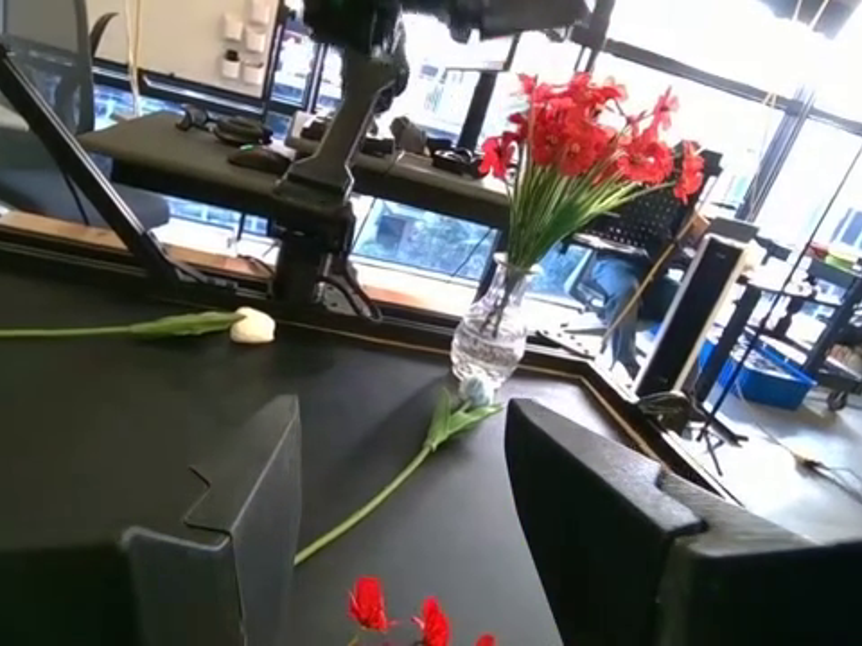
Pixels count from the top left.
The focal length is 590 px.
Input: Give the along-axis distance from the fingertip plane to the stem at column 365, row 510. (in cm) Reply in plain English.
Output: For the fingertips to be even with the stem at column 365, row 510, the arm must advance 22.2 centimetres.
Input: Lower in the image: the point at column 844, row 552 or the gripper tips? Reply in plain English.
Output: The point at column 844, row 552 is lower in the image.
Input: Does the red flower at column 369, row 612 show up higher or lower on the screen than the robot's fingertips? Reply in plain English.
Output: In the image, the red flower at column 369, row 612 appears lower than the robot's fingertips.
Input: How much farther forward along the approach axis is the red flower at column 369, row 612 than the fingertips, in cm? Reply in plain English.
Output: Only counting the approach direction, the red flower at column 369, row 612 is forward of the fingertip plane by 11.7 centimetres.
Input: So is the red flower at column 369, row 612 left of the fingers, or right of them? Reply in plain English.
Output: For alignment with the red flower at column 369, row 612, the direction of travel is left.
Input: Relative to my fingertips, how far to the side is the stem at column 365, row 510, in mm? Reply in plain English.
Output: The side-to-side move that centers the gripper on the stem at column 365, row 510 is 16 millimetres to the left.
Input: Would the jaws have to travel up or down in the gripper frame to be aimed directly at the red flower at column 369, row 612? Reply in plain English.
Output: In the gripper's frame, pointing straight at the red flower at column 369, row 612 requires the gripper to move down.
